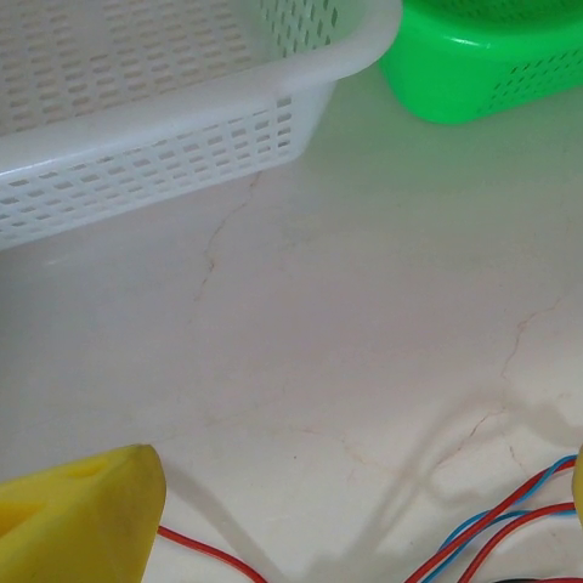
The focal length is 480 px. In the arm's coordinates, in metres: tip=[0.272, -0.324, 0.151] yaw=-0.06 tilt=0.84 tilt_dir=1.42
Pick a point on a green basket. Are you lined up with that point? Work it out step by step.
Green basket: at (465, 60)
Spot straight below the gripper: (339, 477)
Gap right in the image ≈ 0.048 m
Gap up in the image ≈ 0.163 m
Image right, in the arm's axes = (cos(yaw), sin(yaw)) = (cos(-0.06), sin(-0.06)) = (0.998, -0.060)
Image up, in the arm's axes = (-sin(yaw), cos(yaw)) = (0.060, 0.998)
Move = gap right · image right + gap up · image up = 0.048 · (0.998, -0.060) + 0.163 · (0.060, 0.998) = (0.058, 0.160) m
Goal = tip + move = (0.272, -0.324) + (0.058, 0.160) = (0.330, -0.164) m
Length of the move = √(0.058² + 0.160²) = 0.170 m
Lined up (within 0.02 m)? 0.170 ≥ 0.02, so no
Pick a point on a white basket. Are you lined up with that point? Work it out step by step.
White basket: at (193, 69)
Spot straight below the gripper: (339, 477)
Gap right in the image ≈ -0.089 m
Gap up in the image ≈ 0.226 m
Image right, in the arm's axes = (cos(yaw), sin(yaw)) = (cos(-0.06), sin(-0.06)) = (0.998, -0.060)
Image up, in the arm's axes = (-sin(yaw), cos(yaw)) = (0.060, 0.998)
Move = gap right · image right + gap up · image up = -0.089 · (0.998, -0.060) + 0.226 · (0.060, 0.998) = (-0.075, 0.231) m
Goal = tip + move = (0.272, -0.324) + (-0.075, 0.231) = (0.197, -0.093) m
Length of the move = √((-0.075)² + 0.231²) = 0.243 m
Lined up (within 0.02 m)? 0.243 ≥ 0.02, so no
